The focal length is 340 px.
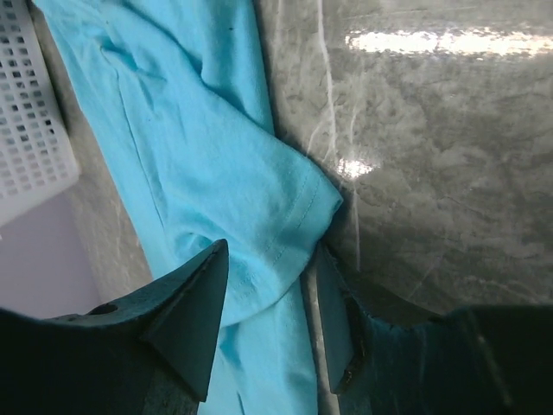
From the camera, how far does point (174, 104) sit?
0.18 meters

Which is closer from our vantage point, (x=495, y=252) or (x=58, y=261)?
(x=495, y=252)

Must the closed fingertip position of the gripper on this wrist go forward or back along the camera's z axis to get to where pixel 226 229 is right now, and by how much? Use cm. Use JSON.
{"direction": "forward", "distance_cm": 2.9}

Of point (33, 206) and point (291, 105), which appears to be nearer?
point (291, 105)

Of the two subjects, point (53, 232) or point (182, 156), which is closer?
point (182, 156)

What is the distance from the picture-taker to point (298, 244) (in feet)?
0.49

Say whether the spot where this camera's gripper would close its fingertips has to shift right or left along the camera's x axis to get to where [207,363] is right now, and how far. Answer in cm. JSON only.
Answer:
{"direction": "left", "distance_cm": 1.9}

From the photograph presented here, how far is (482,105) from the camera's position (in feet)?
0.28

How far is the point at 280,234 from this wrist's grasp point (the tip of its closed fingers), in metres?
0.008

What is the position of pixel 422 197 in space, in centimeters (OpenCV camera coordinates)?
(4.4, -0.3, 10.8)

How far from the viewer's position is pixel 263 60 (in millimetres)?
138

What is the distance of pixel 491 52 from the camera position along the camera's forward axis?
0.08 meters

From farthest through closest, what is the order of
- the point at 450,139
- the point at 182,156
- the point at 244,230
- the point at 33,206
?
1. the point at 33,206
2. the point at 182,156
3. the point at 244,230
4. the point at 450,139

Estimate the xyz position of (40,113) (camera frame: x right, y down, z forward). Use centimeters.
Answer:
(-26.7, -10.1, 36.9)

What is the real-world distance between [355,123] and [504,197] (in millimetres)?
51

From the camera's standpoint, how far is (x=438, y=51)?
0.09 meters

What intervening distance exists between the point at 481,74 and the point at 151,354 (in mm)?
99

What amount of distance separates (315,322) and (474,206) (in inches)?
4.09

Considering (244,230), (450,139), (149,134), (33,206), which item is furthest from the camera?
(33,206)

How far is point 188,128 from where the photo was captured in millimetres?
179

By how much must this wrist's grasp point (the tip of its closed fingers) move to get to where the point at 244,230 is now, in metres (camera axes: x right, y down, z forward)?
(-0.014, -0.006, 0.021)

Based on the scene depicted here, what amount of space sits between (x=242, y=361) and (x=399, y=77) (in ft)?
0.70

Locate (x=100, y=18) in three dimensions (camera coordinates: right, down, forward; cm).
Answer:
(-11.0, -11.3, 20.3)

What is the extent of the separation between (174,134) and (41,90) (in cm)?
27.8

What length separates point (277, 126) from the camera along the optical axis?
0.475ft

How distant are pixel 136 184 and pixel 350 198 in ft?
0.65

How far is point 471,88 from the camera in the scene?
8.8 centimetres
